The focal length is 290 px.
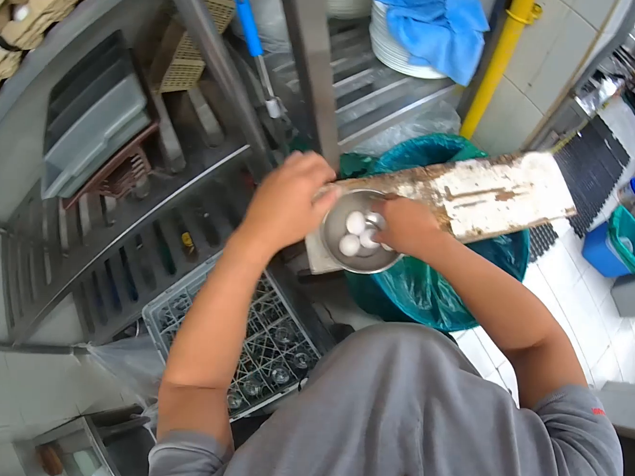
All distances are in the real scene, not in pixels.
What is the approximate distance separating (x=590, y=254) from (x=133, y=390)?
2759 millimetres

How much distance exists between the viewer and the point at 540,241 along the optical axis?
4.691 feet

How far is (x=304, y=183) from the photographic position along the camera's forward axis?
36.4 centimetres

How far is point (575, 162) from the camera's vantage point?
1.51 meters

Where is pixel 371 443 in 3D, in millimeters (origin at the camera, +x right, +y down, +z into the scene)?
(46, 178, 204)

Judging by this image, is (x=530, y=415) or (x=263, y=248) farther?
(x=263, y=248)

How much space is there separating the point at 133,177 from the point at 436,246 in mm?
677

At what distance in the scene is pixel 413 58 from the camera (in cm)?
52.5

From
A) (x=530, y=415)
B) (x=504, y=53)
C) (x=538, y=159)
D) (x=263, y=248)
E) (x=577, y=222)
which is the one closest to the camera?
(x=530, y=415)

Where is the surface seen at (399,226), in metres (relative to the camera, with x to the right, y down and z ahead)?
(0.132, -0.018, 0.461)

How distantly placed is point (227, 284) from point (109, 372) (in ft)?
3.80

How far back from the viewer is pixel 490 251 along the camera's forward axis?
2.171ft

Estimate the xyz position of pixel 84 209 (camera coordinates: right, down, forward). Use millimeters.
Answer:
(-637, -79, 609)

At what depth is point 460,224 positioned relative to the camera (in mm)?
610

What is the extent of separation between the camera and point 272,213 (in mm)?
361

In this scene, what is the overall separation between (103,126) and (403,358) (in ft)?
1.96

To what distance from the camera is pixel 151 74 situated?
587mm

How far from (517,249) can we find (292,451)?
0.69m

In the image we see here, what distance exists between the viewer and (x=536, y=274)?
1390 mm

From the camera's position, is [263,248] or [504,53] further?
[504,53]

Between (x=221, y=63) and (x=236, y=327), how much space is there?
1.225 ft

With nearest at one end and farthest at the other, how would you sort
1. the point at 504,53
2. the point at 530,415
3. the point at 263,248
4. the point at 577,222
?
the point at 530,415, the point at 263,248, the point at 504,53, the point at 577,222
